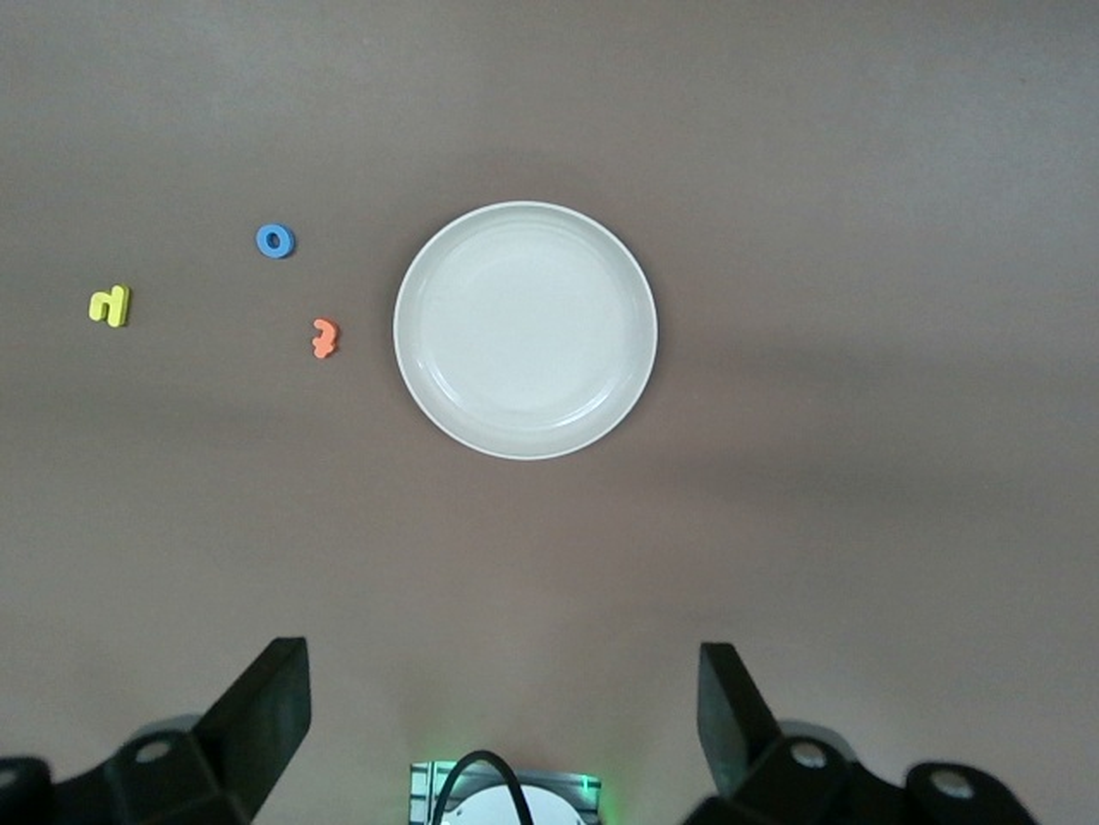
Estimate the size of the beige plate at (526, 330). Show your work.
Actual size ~ 20.0 cm
Edges: (394, 330), (658, 330)
Size in the image = 658 - 394 = 264 px
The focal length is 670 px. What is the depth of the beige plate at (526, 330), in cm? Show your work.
Distance = focal length * actual size / size in the image = 670 * 20.0 / 264 = 50.8 cm
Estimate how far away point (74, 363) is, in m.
0.537
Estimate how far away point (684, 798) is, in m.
0.691
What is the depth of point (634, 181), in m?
0.487
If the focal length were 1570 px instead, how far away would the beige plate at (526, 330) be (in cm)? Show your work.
Distance = focal length * actual size / size in the image = 1570 * 20.0 / 264 = 118.9 cm
